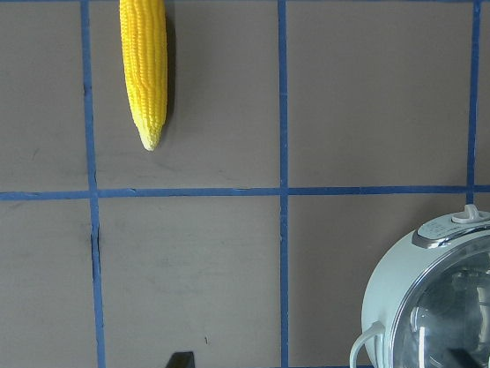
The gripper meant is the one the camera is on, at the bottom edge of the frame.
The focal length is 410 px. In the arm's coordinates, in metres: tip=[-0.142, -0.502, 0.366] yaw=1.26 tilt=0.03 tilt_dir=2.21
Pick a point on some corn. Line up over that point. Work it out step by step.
Corn: at (142, 17)
Spot straight below the gripper: (289, 235)
Gap right in the picture ≈ -0.163 m
Gap up in the picture ≈ 0.255 m
Picture right, in the arm's axes = (cos(yaw), sin(yaw)) = (cos(1.26), sin(1.26)) = (0.306, 0.952)
Picture up, in the arm's axes = (-sin(yaw), cos(yaw)) = (-0.952, 0.306)
Move = gap right × picture right + gap up × picture up = -0.163 × (0.306, 0.952) + 0.255 × (-0.952, 0.306) = (-0.293, -0.077) m
New position = tip + move = (-0.142, -0.502) + (-0.293, -0.077) = (-0.435, -0.579) m
Distance to move = √((-0.293)² + (-0.077)²) = 0.303 m
Lined up before the move (within 0.02 m)? 0.303 ≥ 0.02, so no
